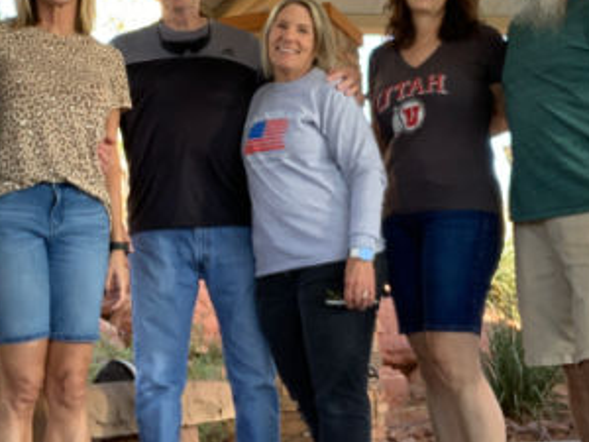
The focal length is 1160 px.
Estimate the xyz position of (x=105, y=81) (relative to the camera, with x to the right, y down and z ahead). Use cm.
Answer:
(-50, -37, 303)

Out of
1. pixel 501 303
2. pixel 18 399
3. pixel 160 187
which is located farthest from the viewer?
pixel 501 303

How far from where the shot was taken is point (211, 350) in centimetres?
779

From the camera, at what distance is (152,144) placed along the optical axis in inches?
133

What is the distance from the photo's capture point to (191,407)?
410cm

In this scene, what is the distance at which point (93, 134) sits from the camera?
296 centimetres

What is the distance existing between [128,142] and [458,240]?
103cm

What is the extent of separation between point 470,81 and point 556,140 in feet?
1.08

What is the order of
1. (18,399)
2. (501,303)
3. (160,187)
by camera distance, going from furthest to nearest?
1. (501,303)
2. (160,187)
3. (18,399)

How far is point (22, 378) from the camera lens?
9.15ft

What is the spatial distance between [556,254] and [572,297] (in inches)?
4.6

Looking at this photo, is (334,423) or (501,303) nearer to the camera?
(334,423)

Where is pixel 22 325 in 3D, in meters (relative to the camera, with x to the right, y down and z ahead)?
(-0.66, 0.25, 2.77)

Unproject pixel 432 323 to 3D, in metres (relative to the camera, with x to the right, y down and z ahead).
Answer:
(0.37, 0.27, 3.15)

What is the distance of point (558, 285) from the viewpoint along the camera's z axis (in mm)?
3109

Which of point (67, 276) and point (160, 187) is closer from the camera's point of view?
point (67, 276)

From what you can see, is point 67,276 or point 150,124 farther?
point 150,124

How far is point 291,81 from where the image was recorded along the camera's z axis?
3.38 meters

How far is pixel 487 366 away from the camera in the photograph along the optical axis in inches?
314

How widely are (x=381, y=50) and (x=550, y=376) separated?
5137 mm

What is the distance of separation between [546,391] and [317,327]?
17.2 ft

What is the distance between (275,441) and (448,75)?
1165 mm

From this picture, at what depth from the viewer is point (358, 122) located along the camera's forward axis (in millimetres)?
3242
